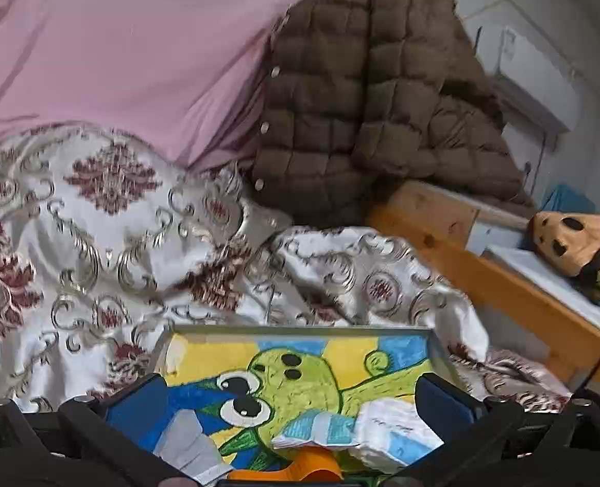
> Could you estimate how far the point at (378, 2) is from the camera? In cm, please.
The estimated depth of the point at (378, 2) from the camera is 69.1 cm.
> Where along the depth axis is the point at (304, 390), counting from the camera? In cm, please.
The camera sees the point at (304, 390) at a depth of 41.9 cm.
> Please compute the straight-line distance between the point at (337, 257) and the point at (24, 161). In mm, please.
From the point at (337, 257) to the point at (24, 161) it is 596 mm.
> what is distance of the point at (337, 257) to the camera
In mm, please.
The point at (337, 257) is at a depth of 665 mm.
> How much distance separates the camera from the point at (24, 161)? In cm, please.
Along the camera's viewing axis, the point at (24, 161) is 55.3 cm out.
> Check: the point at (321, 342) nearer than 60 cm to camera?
yes
